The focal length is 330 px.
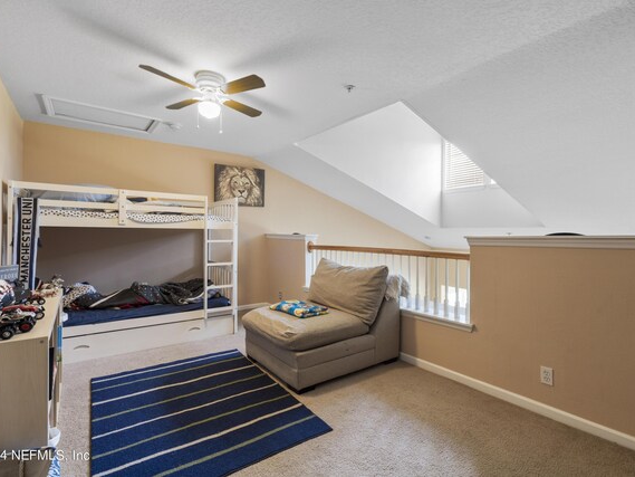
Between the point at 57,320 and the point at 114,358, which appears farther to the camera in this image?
the point at 114,358

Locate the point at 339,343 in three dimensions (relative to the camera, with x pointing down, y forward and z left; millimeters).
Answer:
(834, 2595, -179)

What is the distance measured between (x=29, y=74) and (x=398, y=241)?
546 cm

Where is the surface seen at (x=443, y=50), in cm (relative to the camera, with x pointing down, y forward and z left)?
(-121, 210, -82)

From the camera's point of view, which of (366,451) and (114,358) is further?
(114,358)

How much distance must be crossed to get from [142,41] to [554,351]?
10.7 ft

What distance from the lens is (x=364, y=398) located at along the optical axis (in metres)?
2.35

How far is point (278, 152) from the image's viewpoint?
4.57 metres

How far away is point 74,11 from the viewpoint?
1.80 m

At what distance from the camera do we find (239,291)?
4.82 meters

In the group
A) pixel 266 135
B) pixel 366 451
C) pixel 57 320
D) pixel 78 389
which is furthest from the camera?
pixel 266 135

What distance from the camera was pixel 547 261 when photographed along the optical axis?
211 centimetres

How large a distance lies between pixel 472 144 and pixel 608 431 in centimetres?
250

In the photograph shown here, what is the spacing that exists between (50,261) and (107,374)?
1.70 m

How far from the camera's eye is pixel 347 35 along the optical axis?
197 centimetres

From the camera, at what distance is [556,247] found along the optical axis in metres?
2.06

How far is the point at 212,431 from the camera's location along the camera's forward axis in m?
1.97

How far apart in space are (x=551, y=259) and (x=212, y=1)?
2496 millimetres

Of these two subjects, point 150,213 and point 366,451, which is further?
point 150,213

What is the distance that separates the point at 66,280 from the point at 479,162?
15.4 ft

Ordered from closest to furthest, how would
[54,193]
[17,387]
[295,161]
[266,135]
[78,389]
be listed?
[17,387]
[78,389]
[54,193]
[266,135]
[295,161]

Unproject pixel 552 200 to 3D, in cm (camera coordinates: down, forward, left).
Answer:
(-42, 359, -262)

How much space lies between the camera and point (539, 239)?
2.14 m
